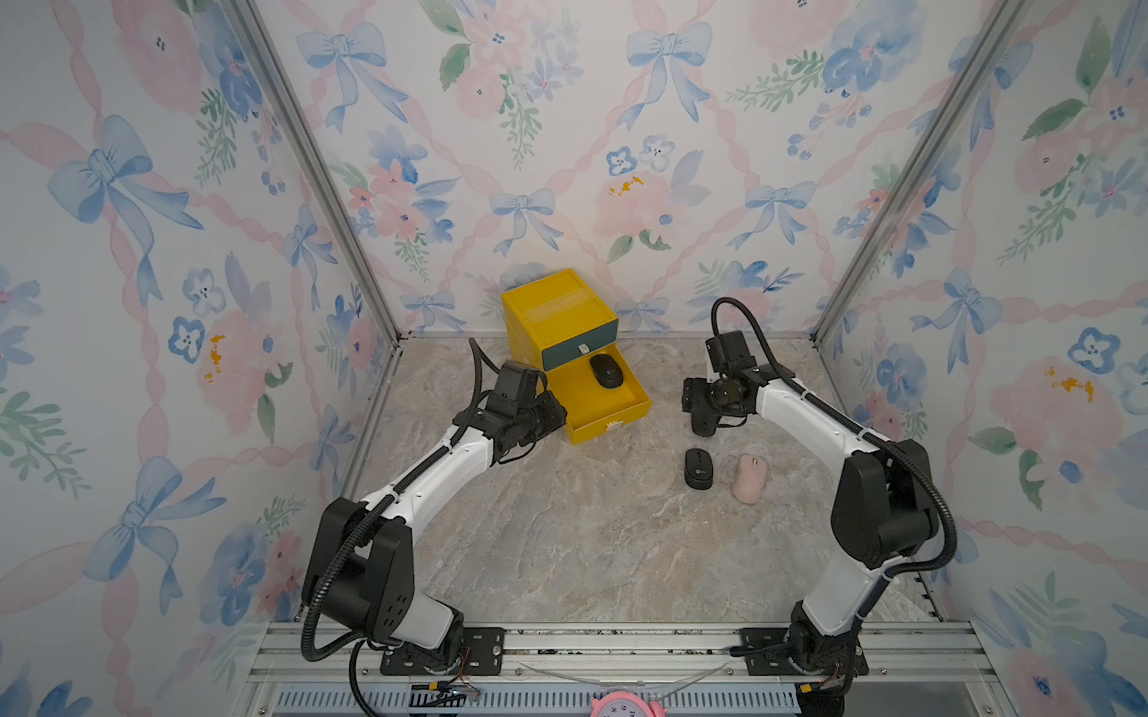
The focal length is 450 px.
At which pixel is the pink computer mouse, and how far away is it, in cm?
(748, 479), 94.2 cm
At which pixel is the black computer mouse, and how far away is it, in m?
(699, 462), 0.967 m
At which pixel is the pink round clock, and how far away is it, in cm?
(614, 703), 69.1 cm
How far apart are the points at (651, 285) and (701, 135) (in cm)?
37.0
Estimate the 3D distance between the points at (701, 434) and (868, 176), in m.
0.645
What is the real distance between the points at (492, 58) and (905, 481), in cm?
90.2
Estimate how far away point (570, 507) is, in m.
0.928
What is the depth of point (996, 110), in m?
0.749
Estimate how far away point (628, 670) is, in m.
0.745
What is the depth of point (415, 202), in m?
0.973
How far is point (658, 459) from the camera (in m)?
1.001
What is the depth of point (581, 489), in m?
0.955
